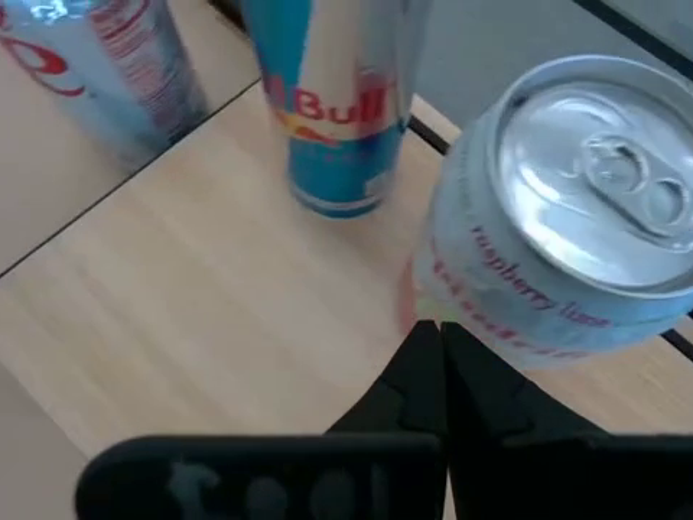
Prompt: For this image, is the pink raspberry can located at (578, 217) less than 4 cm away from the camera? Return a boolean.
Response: False

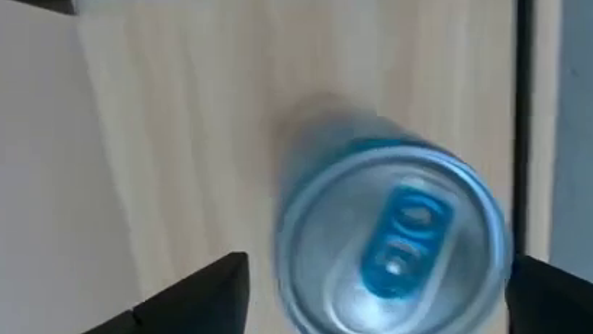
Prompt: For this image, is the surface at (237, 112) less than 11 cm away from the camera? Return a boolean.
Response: False

